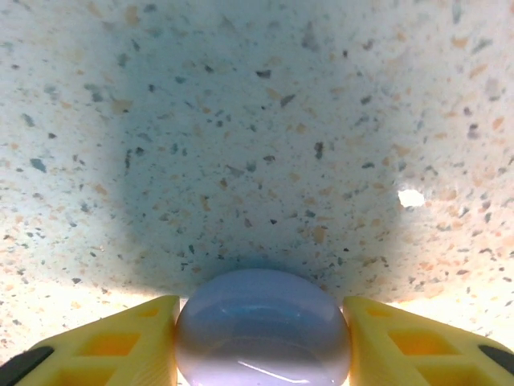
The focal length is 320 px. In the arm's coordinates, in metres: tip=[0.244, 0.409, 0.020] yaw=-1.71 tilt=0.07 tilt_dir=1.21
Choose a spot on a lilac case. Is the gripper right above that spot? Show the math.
Lilac case: pixel (263, 330)
Going straight down, the gripper lands at: (262, 313)
Error right in the picture ≈ 0.001 m
Error up in the picture ≈ 0.007 m (measured parallel to the ground, though from here the point appears below the landing spot)
Picture right, in the arm's axes = (cos(yaw), sin(yaw)) = (cos(-1.71), sin(-1.71)) = (-0.139, -0.990)
Picture up, in the arm's axes = (-sin(yaw), cos(yaw)) = (0.990, -0.139)
Move = error right × picture right + error up × picture up = 0.001 × (-0.139, -0.990) + 0.007 × (0.990, -0.139) = (0.007, -0.002) m
New position = tip + move = (0.244, 0.409) + (0.007, -0.002) = (0.251, 0.407) m
Length of the move = √(0.007² + (-0.002)²) = 0.007 m
Lined up (within 0.02 m)? 0.007 < 0.02, so yes
